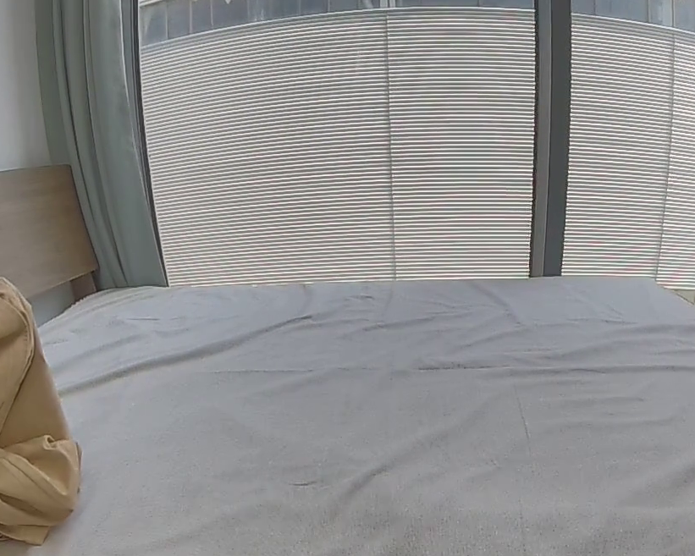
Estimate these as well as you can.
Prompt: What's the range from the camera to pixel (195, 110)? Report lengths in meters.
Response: Approx. 1.55 meters

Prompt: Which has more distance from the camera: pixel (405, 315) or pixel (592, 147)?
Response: Pixel (592, 147)

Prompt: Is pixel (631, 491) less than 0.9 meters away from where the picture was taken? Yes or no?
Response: Yes

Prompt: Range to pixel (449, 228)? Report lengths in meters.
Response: Approx. 1.50 meters

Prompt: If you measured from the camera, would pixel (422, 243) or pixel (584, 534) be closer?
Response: Pixel (584, 534)

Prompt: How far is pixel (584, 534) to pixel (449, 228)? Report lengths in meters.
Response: Approx. 1.25 meters

